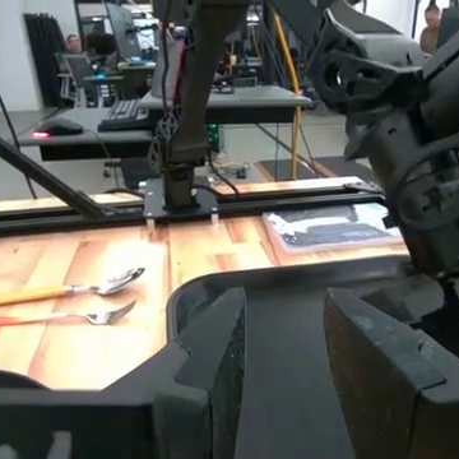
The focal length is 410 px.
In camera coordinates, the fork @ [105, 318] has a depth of 47.3 cm.
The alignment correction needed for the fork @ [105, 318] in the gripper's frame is 17.8 cm left and 20.3 cm down.
